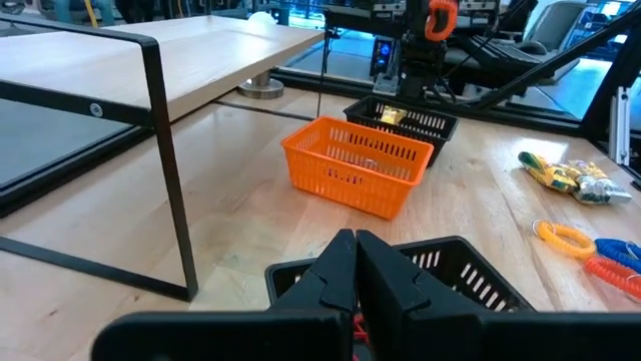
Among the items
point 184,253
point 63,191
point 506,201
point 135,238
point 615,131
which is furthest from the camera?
point 615,131

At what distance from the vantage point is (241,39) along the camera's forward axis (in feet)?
1.220

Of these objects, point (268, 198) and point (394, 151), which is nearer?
point (268, 198)

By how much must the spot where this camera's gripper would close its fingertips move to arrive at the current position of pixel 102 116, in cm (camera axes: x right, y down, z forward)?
(-13.2, -5.6, 6.8)

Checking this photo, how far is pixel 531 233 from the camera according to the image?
14.28 inches

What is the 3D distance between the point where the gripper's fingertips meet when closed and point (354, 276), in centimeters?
3.7

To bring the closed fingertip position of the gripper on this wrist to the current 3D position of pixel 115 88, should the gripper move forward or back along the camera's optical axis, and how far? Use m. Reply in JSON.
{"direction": "forward", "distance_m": 0.079}

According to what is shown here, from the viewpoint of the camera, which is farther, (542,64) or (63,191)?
(542,64)

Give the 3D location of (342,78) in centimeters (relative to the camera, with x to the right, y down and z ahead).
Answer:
(4.6, -25.7, 78.9)

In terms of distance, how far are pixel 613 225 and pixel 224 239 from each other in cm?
45.7

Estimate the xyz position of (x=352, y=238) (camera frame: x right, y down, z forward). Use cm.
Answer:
(0.9, 1.6, 9.7)

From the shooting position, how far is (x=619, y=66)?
22.91 inches

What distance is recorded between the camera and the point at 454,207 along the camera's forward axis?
39.3 cm

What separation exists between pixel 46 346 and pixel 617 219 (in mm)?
594

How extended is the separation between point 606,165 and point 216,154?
0.636m

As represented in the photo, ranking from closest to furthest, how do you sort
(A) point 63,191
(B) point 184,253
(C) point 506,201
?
(B) point 184,253, (A) point 63,191, (C) point 506,201

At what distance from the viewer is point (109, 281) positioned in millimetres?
258

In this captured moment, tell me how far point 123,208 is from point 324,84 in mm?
523

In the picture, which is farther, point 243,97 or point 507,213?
point 243,97

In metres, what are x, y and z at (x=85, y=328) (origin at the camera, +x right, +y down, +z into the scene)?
(-0.167, 0.101, 0.225)

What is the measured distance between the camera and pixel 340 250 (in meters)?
0.087

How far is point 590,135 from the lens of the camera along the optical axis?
63.7 cm

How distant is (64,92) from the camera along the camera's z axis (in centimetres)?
17.7

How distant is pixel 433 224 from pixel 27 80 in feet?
1.171

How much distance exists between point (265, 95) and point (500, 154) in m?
0.451

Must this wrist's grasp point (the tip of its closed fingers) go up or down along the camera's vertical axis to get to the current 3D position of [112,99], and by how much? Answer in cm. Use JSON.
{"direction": "up", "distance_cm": 6.5}

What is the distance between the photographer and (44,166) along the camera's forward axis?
355 mm
